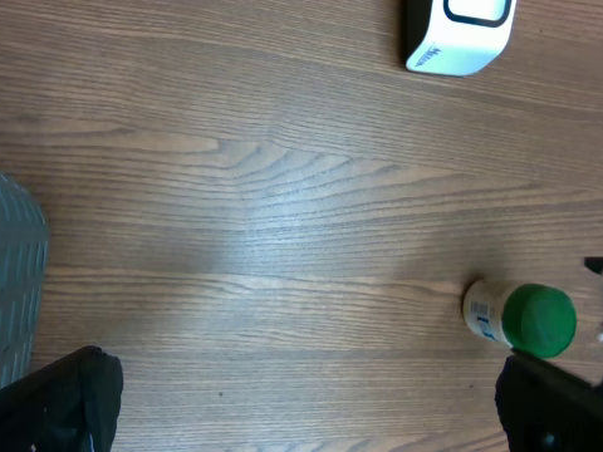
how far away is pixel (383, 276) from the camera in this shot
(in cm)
41.9 cm.
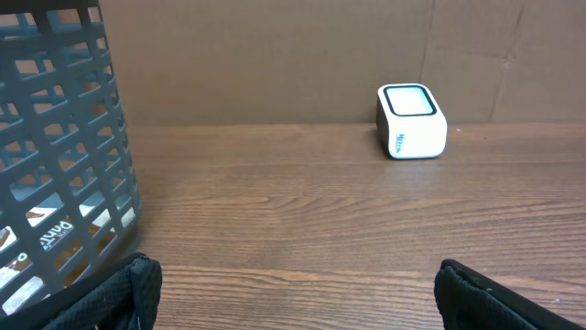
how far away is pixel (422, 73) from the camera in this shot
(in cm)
55.9 cm.
